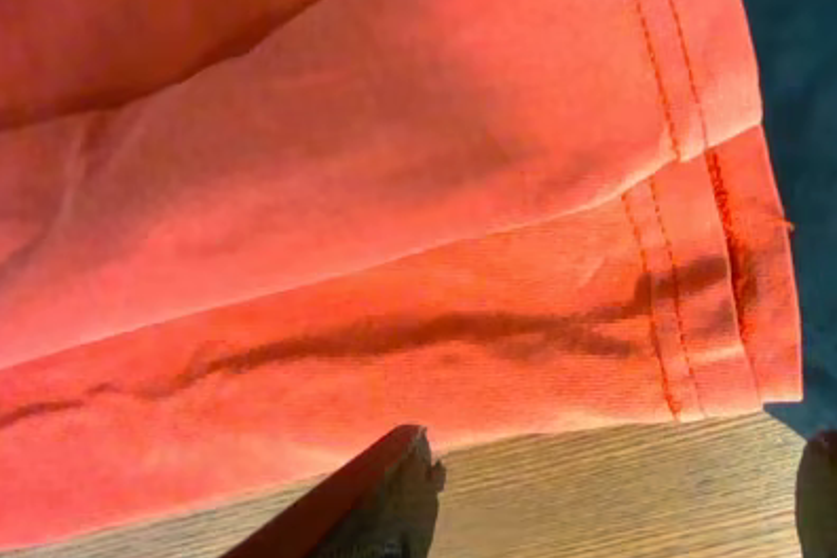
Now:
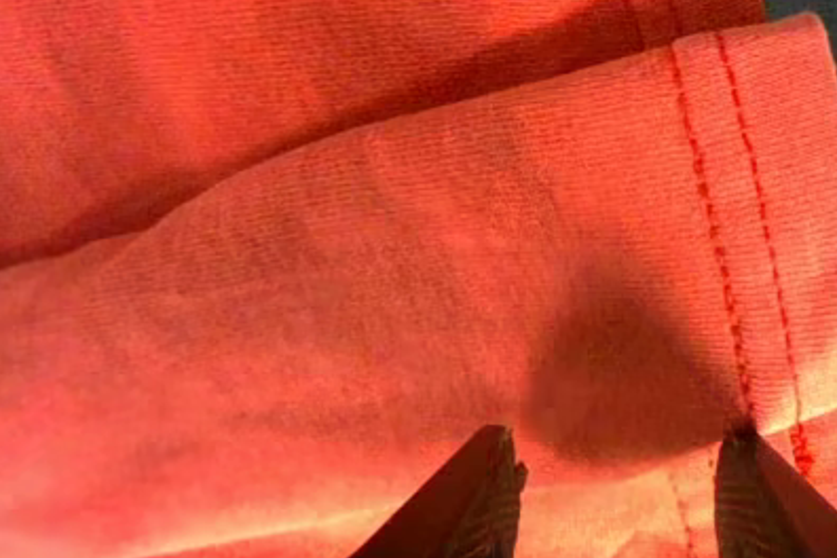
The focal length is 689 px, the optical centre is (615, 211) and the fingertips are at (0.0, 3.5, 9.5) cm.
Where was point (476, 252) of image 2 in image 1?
[482, 39]
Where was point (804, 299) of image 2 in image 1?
[698, 44]
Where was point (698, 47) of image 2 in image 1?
out of view
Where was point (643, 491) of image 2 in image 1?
[608, 224]
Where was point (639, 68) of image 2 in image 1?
out of view
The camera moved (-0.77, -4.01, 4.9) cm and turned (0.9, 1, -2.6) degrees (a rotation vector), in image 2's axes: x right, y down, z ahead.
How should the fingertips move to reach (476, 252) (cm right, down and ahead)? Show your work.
In image 1: (482, 39)
Lens distortion: small
Without the rotation = (482, 39) rotated by (-0.9, -1, 2.6) degrees = (478, 44)
Shift in y = 44 - 252 = -208 px
Pixels from centre = 44 - 211 = -167 px
Depth = (focal length * move down - pixels from centre * move ahead) / shift = (689 * (-4.01) - (-167) * 4.9) / (-208) = (-2762.89 - (-818.3)) / (-208) = -1944.59 / (-208) = 9.3 cm
Right of the camera = (x - centre x) * depth / focal length = (476 - 615) * 9.3 / 689 = -1.9 cm
Down from the camera = (y - centre y) * depth / focal length = (252 - 211) * 9.3 / 689 = 0.6 cm
From the fingertips = (right, down, depth) - fingertips = (-1.9, 0.6, 9.3) - (0.0, 3.5, 9.5) = (-1.9, -2.9, -0.2) cm
Between the fingers? no
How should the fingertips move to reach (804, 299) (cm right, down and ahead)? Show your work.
In image 1: (698, 44)
Lens distortion: small
Without the rotation = (698, 44) rotated by (-0.9, -1, 2.6) degrees = (693, 59)
Shift in y = 59 - 299 = -240 px
Pixels from centre = 59 - 211 = -152 px
Depth = (focal length * move down - pixels from centre * move ahead) / shift = (689 * (-4.01) - (-152) * 4.9) / (-240) = (-2762.89 - (-744.8)) / (-240) = -2018.09 / (-240) = 8.4 cm
Right of the camera = (x - centre x) * depth / focal length = (804 - 615) * 8.4 / 689 = 2.3 cm
Down from the camera = (y - centre y) * depth / focal length = (299 - 211) * 8.4 / 689 = 1.1 cm
From the fingertips = (right, down, depth) - fingertips = (2.3, 1.1, 8.4) - (0.0, 3.5, 9.5) = (2.3, -2.4, -1.1) cm
Between the fingers? no
